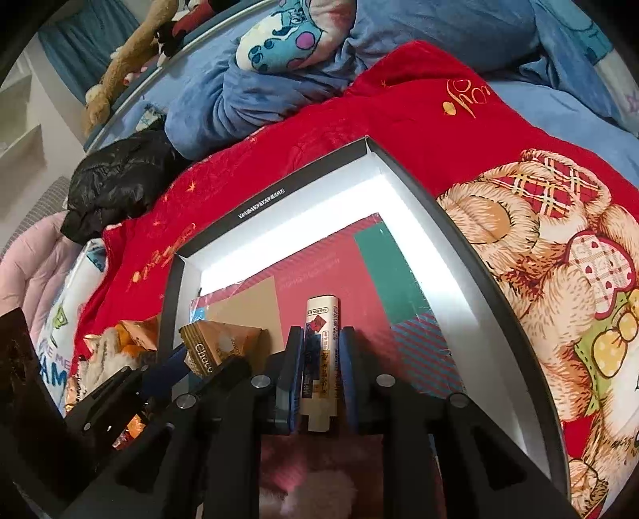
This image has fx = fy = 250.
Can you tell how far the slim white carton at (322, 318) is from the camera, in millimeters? 136
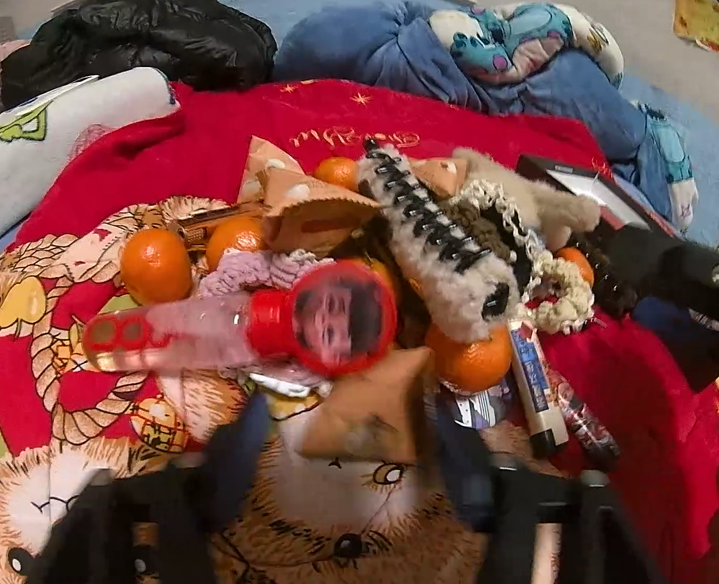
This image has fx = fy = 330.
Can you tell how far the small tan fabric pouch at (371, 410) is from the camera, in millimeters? 110
